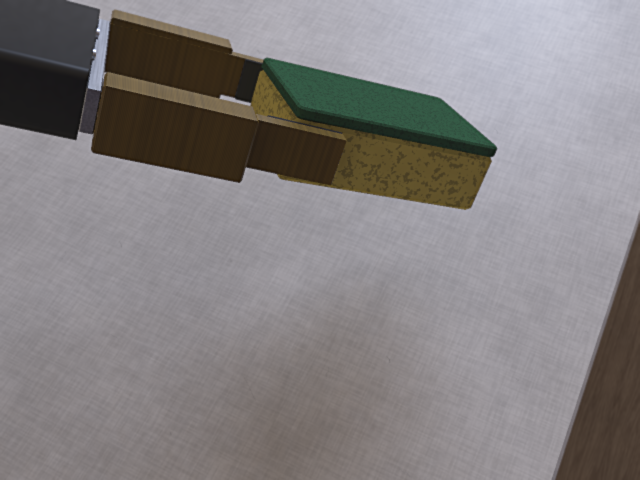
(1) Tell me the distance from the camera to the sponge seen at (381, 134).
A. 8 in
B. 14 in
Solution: B
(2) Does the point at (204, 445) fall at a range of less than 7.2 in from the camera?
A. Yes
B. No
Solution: B
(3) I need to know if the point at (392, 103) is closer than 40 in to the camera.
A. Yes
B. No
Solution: A
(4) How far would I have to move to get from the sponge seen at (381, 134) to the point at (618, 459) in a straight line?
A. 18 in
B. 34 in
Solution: B
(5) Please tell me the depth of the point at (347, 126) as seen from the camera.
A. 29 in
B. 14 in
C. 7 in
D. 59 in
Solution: B
